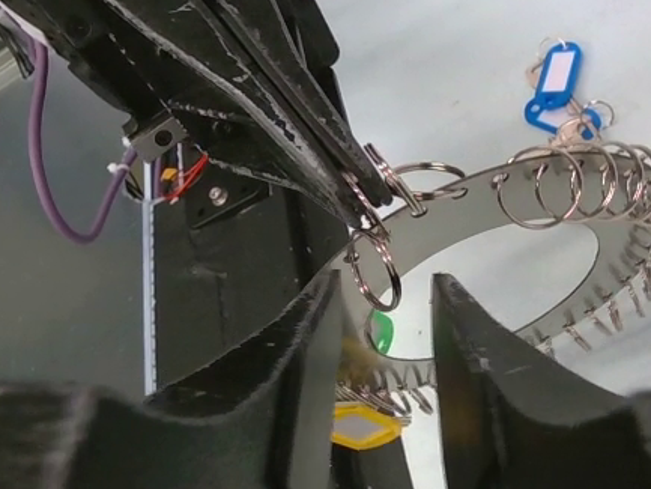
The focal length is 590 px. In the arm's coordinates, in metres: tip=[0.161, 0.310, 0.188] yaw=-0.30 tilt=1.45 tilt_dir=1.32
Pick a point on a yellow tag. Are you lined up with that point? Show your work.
Yellow tag: at (361, 429)
Spot straight below the gripper: (387, 286)
Gap right in the picture ≈ -0.046 m
Gap up in the picture ≈ -0.016 m
Picture right, in the arm's axes = (cos(yaw), sin(yaw)) = (cos(-0.30), sin(-0.30)) = (0.955, -0.296)
Picture up, in the arm's axes = (-sin(yaw), cos(yaw)) = (0.296, 0.955)
Move = gap right * picture right + gap up * picture up = -0.046 * (0.955, -0.296) + (-0.016) * (0.296, 0.955) = (-0.049, -0.002) m
Target = tip + move = (0.161, 0.310) + (-0.049, -0.002) = (0.112, 0.308) m
Distance to move = sqrt((-0.049)^2 + (-0.002)^2) = 0.049 m
Lined up (within 0.02 m)? 0.049 >= 0.02, so no
